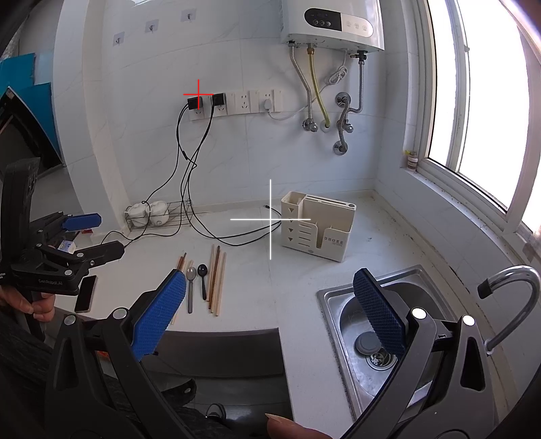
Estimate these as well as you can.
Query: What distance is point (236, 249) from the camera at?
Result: About 69 cm.
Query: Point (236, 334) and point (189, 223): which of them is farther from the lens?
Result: Point (189, 223).
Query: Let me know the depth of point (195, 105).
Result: About 60 cm.
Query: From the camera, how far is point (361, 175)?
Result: About 89 cm.
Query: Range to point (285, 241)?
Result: About 66 cm.
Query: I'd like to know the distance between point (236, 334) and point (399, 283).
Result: About 49 cm.
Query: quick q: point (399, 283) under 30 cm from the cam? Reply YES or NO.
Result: NO.
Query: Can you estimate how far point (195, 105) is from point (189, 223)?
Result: About 47 cm.
